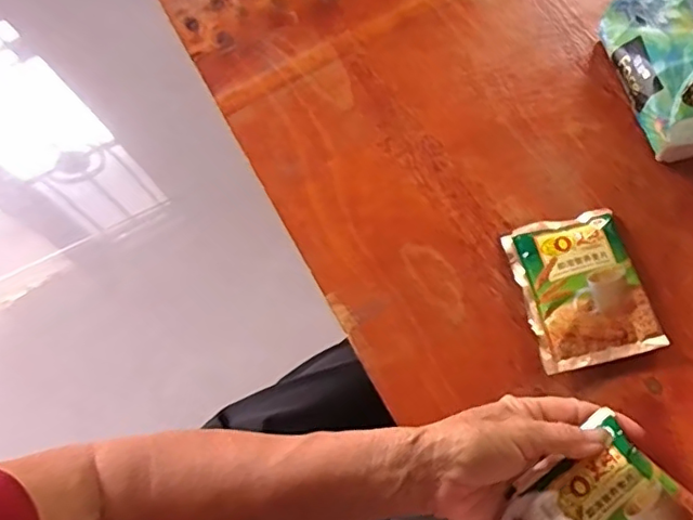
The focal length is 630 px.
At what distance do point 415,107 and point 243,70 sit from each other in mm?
161

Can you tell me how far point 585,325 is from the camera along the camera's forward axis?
416 mm

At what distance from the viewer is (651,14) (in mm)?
463

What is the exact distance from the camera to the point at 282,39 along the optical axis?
58.8cm

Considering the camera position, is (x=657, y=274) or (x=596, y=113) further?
(x=596, y=113)

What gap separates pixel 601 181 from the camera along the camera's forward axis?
1.545 ft

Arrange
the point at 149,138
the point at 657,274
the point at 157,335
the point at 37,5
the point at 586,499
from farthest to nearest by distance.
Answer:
the point at 37,5 > the point at 149,138 > the point at 157,335 > the point at 657,274 > the point at 586,499

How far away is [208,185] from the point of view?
1199 mm

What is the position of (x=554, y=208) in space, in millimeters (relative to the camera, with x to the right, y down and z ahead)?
(161, -40, 469)

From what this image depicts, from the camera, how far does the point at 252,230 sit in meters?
1.14

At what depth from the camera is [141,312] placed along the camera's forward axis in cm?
106.6

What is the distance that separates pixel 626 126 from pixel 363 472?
1.121 ft

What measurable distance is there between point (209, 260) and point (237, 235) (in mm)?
65

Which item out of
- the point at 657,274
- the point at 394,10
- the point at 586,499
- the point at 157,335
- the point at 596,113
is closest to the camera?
the point at 586,499

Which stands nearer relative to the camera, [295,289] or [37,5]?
[295,289]

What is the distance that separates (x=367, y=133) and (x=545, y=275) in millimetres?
192

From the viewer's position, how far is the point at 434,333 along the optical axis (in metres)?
0.45

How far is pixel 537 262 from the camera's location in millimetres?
445

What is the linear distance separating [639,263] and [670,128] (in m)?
0.10

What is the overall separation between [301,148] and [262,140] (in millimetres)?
34

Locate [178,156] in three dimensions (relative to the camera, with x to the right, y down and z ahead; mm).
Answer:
(-304, -192, 1236)

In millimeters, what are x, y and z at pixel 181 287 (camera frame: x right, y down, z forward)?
(-263, 45, 1089)

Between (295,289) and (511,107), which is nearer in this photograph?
(511,107)
